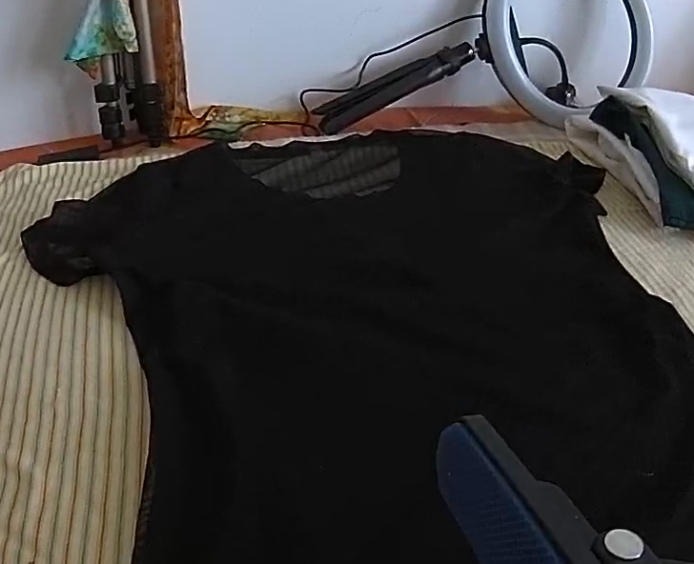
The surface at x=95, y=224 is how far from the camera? approximately 44.3 centimetres
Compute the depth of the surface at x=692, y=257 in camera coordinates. approximately 47.2 centimetres
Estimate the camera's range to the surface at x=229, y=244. approximately 43.7 centimetres
